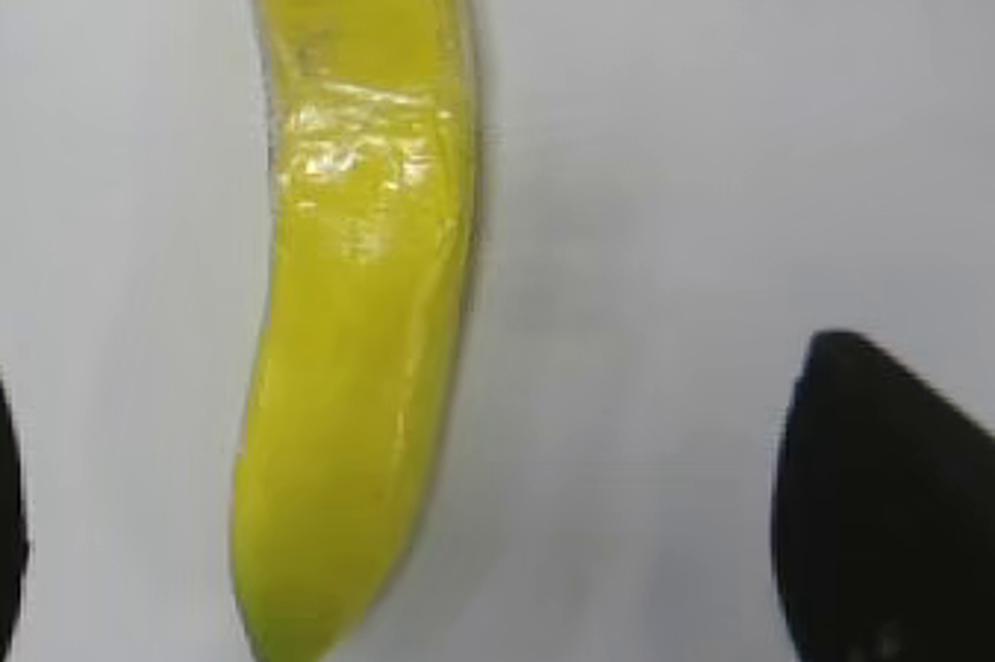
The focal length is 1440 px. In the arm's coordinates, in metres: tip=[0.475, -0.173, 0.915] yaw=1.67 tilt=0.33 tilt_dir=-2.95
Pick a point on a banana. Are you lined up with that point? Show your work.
Banana: at (340, 101)
Spot straight below the gripper: (413, 268)
Offset right in the image: about -0.012 m
Offset up in the image: about 0.025 m
Image right, in the arm's axes = (cos(yaw), sin(yaw)) = (cos(1.67), sin(1.67)) = (-0.099, 0.995)
Image up, in the arm's axes = (-sin(yaw), cos(yaw)) = (-0.995, -0.099)
Move = offset right * image right + offset up * image up = -0.012 * (-0.099, 0.995) + 0.025 * (-0.995, -0.099) = (-0.024, -0.014) m
New position = tip + move = (0.475, -0.173) + (-0.024, -0.014) = (0.451, -0.187) m
Length of the move = sqrt((-0.024)^2 + (-0.014)^2) = 0.028 m
Lined up (within 0.02 m)? 0.028 >= 0.02, so no
